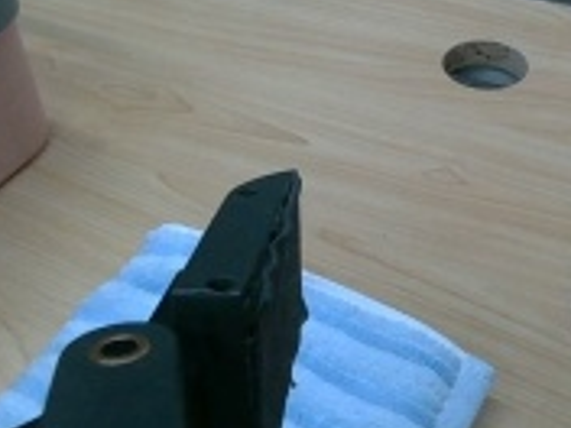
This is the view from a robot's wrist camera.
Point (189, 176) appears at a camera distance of 354 millimetres.
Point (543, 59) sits 392 millimetres from the camera.
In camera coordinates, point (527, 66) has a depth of 390 millimetres.
